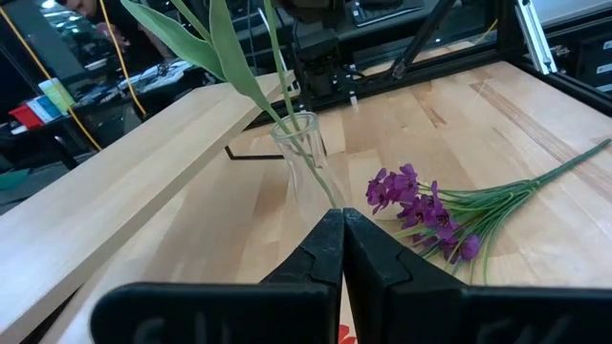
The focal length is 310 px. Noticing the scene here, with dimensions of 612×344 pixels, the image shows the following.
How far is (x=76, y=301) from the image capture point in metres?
0.402

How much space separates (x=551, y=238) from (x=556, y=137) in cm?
17.4

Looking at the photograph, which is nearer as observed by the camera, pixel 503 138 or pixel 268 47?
pixel 503 138

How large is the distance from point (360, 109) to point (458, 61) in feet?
0.736

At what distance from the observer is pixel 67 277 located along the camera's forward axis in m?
0.195

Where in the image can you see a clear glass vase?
[302,158]

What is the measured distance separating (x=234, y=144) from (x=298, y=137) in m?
0.413

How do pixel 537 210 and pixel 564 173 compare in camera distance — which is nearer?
pixel 537 210

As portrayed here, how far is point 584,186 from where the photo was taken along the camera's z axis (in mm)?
311

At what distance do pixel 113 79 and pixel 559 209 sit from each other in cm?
282.5

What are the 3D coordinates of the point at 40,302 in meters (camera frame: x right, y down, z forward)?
(-0.160, 0.076, 0.183)

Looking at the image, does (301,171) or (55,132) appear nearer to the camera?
(301,171)

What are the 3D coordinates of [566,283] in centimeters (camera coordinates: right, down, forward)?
(20.4, 8.6, 24.2)

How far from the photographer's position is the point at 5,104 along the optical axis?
3.203 metres

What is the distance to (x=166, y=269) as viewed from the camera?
400mm

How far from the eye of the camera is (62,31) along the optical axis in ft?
9.617

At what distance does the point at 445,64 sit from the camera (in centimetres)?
63.0

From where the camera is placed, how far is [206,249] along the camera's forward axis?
0.409 meters
